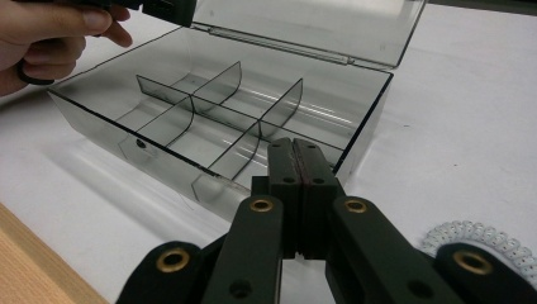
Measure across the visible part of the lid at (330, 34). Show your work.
True span: about 14.8 cm
Edges: (212, 34), (410, 34)
Span in the image = 410 - 212 = 198 px
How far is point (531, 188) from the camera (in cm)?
15.9
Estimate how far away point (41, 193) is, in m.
0.167
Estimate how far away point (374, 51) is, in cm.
17.5
